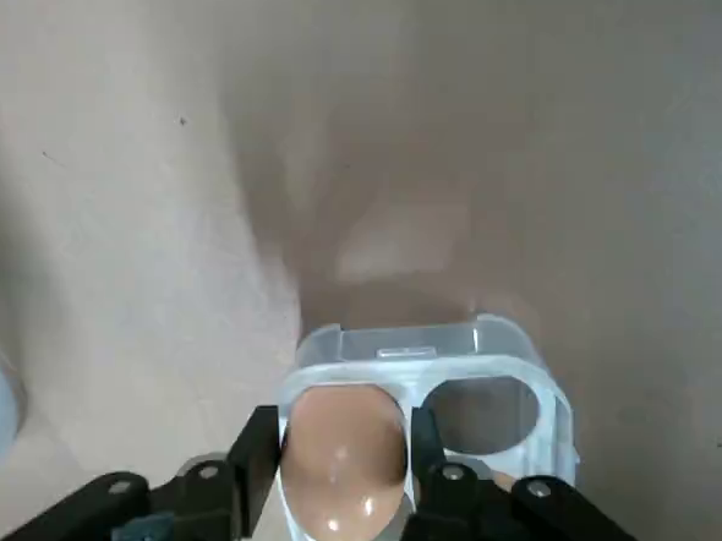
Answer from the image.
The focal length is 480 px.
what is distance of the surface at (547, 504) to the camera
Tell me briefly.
It's roughly 0.094 metres from the lens.
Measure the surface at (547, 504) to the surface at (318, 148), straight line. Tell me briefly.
Close to 0.122 metres.
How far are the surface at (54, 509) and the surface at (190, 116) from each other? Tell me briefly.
The distance is about 0.119 metres.
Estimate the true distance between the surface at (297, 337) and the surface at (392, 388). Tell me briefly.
About 0.049 metres, straight-line.
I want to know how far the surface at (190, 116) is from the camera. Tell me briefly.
0.160 metres.
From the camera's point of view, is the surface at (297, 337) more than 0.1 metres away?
Yes
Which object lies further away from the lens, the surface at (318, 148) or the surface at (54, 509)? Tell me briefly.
The surface at (318, 148) is farther.
